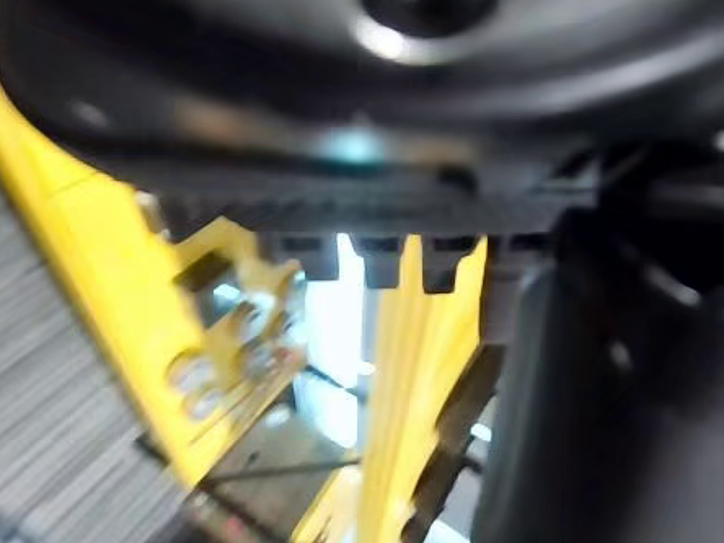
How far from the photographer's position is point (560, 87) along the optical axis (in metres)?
0.043

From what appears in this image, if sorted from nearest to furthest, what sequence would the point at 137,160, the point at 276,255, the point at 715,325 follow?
the point at 715,325, the point at 137,160, the point at 276,255

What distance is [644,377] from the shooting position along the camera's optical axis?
38mm

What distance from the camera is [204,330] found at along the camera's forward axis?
1093mm

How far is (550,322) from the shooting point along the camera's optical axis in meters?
0.047

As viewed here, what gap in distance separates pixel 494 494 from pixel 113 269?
0.899 m

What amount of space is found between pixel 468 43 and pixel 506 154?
1.1 cm

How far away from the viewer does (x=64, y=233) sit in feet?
2.581

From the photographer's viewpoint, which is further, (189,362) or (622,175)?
(189,362)

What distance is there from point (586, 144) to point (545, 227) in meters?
0.020

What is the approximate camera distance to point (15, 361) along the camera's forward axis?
101.0cm

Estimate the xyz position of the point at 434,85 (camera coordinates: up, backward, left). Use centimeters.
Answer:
(1.6, -4.5, -0.6)

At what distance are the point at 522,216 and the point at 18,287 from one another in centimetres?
110.4

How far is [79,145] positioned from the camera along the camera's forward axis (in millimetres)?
56

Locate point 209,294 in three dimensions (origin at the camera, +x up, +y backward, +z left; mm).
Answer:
(-53, -1049, 316)

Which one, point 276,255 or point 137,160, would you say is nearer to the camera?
point 137,160

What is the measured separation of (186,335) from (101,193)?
394 millimetres

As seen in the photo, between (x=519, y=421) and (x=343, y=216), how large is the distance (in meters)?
0.036

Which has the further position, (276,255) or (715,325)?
(276,255)

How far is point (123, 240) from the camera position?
84.3 centimetres

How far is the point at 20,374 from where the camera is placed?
1.032 m

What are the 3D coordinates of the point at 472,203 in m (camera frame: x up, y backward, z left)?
(0.008, -0.061, -0.014)

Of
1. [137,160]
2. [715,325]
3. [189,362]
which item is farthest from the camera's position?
[189,362]
